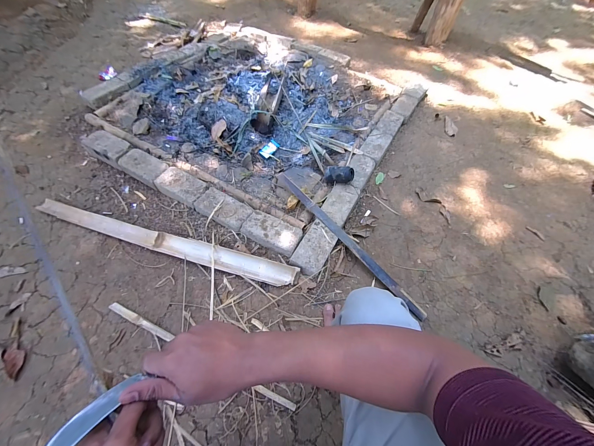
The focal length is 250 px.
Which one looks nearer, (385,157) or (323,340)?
(323,340)

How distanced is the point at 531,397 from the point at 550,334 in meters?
0.900

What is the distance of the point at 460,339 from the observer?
2.611 ft

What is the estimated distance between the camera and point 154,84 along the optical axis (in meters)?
1.394

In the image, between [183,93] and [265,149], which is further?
[183,93]

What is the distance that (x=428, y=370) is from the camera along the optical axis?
26.7 cm

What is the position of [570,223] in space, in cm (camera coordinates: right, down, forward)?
(117.9, 0.5, 108.5)

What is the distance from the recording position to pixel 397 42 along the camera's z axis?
2.117 meters

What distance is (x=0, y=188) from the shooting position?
3.474 feet

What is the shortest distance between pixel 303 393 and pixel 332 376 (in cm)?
51.4

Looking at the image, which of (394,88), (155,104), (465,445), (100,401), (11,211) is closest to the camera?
(465,445)

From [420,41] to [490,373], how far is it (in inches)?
104.80

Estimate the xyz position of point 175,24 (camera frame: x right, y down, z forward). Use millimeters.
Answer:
(-1012, -1640, 2078)

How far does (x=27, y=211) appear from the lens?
1003mm

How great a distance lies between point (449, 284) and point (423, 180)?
1.713ft

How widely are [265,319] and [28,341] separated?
0.736 meters

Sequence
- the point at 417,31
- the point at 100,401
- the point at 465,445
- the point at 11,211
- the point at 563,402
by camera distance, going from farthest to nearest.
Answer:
the point at 417,31 > the point at 11,211 > the point at 563,402 > the point at 100,401 > the point at 465,445

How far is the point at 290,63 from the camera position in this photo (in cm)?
167.6

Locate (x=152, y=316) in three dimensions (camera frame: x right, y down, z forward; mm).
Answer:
(-466, 302, 809)

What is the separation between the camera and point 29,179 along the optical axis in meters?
1.083

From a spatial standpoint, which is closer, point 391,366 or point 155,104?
point 391,366

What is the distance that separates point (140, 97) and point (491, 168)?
6.100 ft

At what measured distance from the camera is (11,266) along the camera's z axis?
35.36 inches
